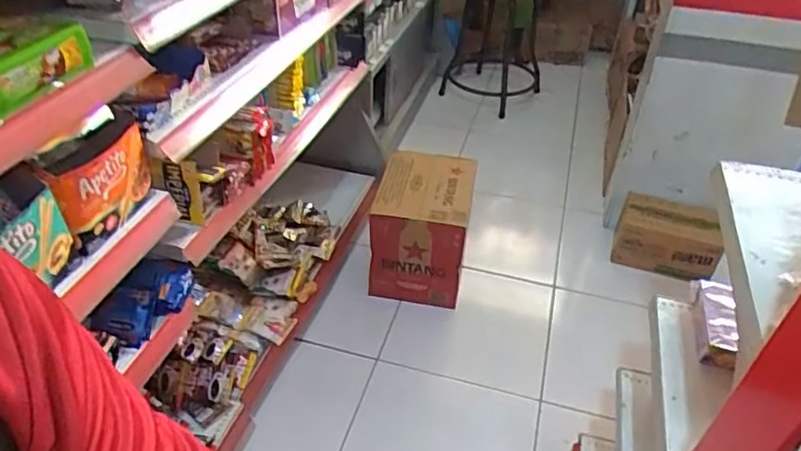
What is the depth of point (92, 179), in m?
0.809
